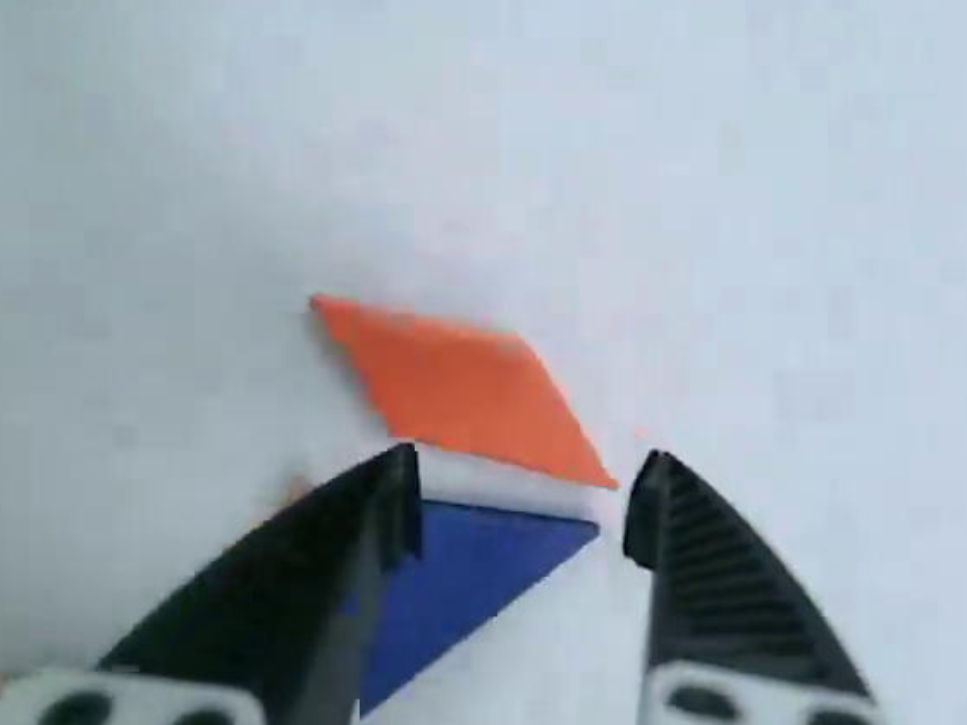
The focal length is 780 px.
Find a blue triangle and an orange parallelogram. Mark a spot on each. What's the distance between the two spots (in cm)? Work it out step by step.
Blue triangle: at (460, 574), depth: about 18.2 cm
Orange parallelogram: at (460, 384), depth: about 18.4 cm
Gap in the image plane: about 4.4 cm
Depth gap = 18.4 - 18.2 = 0.2 cm
Total distance = sqrt(gap in the image plane^2 + depth gap^2) = sqrt(4.4^2 + 0.2^2) = 4.4 cm
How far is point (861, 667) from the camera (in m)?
0.184
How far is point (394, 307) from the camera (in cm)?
18.4
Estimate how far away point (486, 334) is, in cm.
18.4
